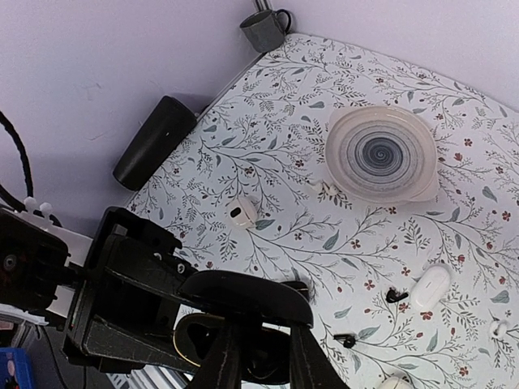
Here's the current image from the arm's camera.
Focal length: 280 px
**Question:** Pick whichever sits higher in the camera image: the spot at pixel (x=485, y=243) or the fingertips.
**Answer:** the spot at pixel (x=485, y=243)

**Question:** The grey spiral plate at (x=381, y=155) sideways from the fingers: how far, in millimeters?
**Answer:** 193 mm right

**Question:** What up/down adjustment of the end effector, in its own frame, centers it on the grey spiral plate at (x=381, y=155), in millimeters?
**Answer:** 33 mm down

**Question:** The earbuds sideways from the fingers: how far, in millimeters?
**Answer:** 176 mm right

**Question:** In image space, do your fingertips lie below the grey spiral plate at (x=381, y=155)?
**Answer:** yes

